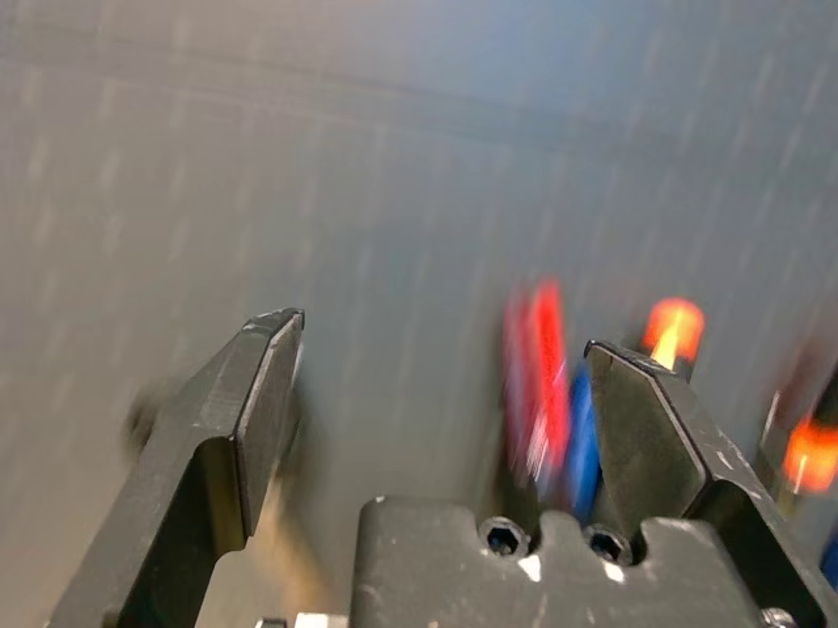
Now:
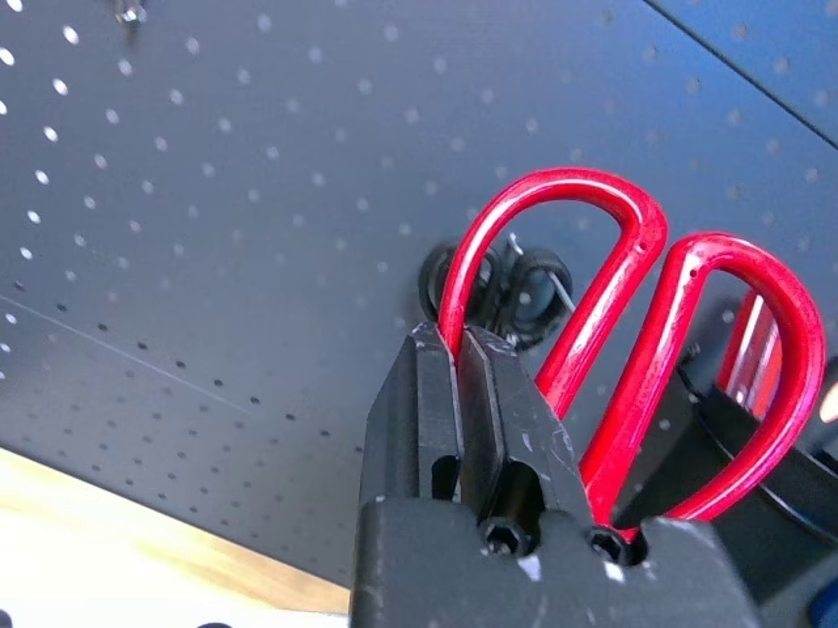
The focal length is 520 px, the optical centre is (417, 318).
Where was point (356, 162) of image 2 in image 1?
[53, 371]
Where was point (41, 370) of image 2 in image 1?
out of view
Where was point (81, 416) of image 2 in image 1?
out of view
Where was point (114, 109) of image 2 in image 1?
out of view
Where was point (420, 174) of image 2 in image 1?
[121, 356]
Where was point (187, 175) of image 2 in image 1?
out of view
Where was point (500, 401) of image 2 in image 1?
on the gripper
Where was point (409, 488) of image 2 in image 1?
on the gripper
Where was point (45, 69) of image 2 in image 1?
out of view
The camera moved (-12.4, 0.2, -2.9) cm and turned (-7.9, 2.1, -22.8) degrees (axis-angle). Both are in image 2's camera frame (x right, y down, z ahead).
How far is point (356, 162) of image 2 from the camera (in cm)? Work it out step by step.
Match in image 1: (53, 371)
Lens distortion: small
With the camera's turn undone = (53, 371) rotated by (7.9, -2.1, 22.8) degrees = (41, 146)
Parallax in x = 41 − 356 = -315 px
Pixels from centre = 41 − 417 = -376 px
Depth = (focal length × move right − pixels from centre × move ahead) / parallax = (520 × (-12.4) − (-376) × (-2.9)) / (-315) = (-6448 − 1090.4) / (-315) = -7538.4 / (-315) = 23.9 cm
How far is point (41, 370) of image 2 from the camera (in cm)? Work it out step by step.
Match in image 1: out of view, so can't triangulate
Depth by eye ≈ 30.6 cm
